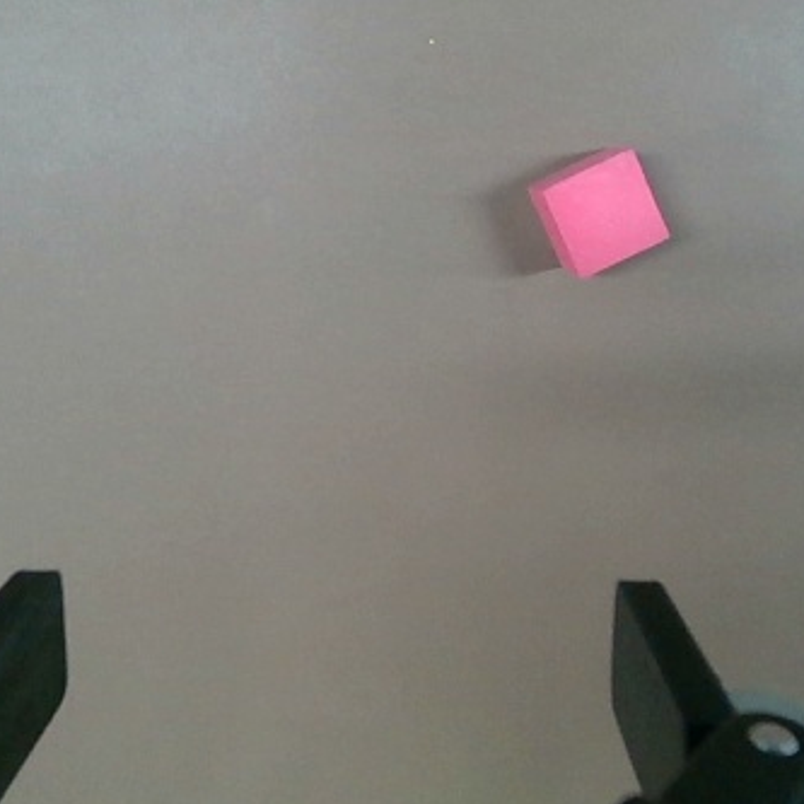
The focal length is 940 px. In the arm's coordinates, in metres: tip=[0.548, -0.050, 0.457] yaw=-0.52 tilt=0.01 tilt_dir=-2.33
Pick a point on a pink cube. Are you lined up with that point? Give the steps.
Pink cube: at (597, 208)
Spot straight below the gripper: (385, 304)
Error right in the picture ~ 0.128 m
Error up in the picture ~ 0.063 m
Picture right, in the arm's axes = (cos(yaw), sin(yaw)) = (cos(-0.52), sin(-0.52)) = (0.868, -0.497)
Picture up, in the arm's axes = (-sin(yaw), cos(yaw)) = (0.497, 0.868)
Move = error right * picture right + error up * picture up = 0.128 * (0.868, -0.497) + 0.063 * (0.497, 0.868) = (0.142, -0.009) m
Target = tip + move = (0.548, -0.050) + (0.142, -0.009) = (0.690, -0.059) m
Distance to move = sqrt(0.142**2 + (-0.009)**2) = 0.142 m
Lined up (within 0.02 m)? 0.142 >= 0.02, so no
